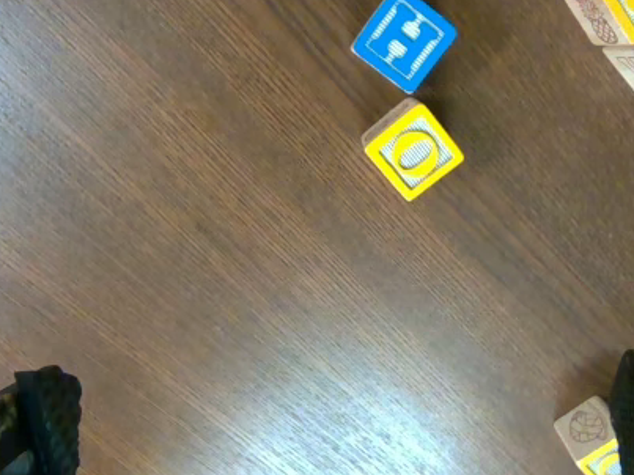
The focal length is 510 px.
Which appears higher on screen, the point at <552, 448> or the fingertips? The fingertips are higher in the picture.
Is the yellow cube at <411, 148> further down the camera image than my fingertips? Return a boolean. False.
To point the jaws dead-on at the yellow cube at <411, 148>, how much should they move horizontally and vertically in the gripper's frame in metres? That's 0.034 meters to the right and 0.004 meters up.
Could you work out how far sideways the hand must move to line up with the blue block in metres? 0.030 meters to the right, approximately.
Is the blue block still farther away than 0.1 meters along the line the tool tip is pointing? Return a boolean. true
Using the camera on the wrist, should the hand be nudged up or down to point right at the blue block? Go up.
